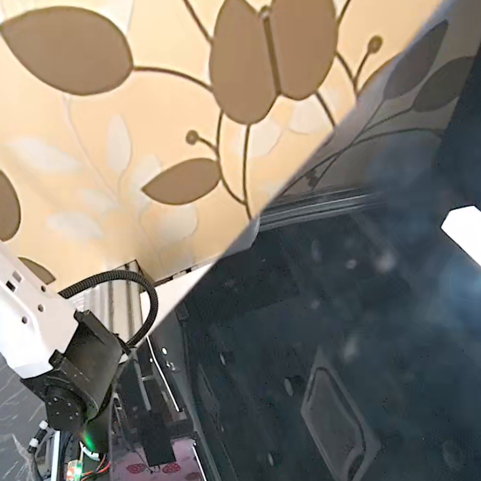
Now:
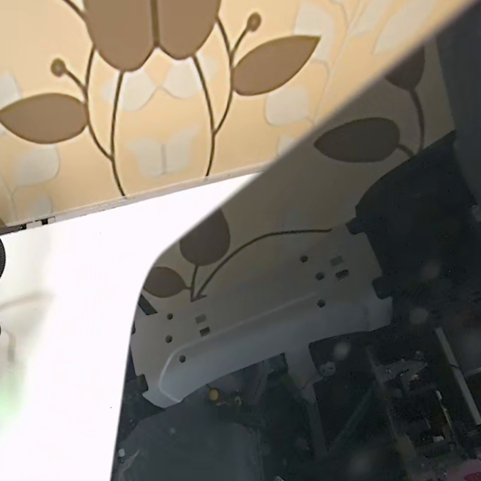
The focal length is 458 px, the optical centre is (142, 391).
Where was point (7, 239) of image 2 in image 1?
[158, 288]
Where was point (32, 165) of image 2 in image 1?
[175, 225]
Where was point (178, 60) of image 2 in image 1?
[300, 100]
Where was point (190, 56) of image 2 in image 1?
[313, 93]
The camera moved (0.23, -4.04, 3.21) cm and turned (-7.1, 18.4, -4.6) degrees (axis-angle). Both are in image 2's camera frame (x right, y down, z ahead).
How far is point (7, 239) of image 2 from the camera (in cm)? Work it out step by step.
Match in image 1: (158, 288)
Lens distortion: small, but non-square pixels can throw off triangulation
Estimated depth ≈ 57.8 cm
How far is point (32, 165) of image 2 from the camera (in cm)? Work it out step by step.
Match in image 1: (175, 225)
Lens distortion: small, but non-square pixels can throw off triangulation
Estimated depth ≈ 60.7 cm
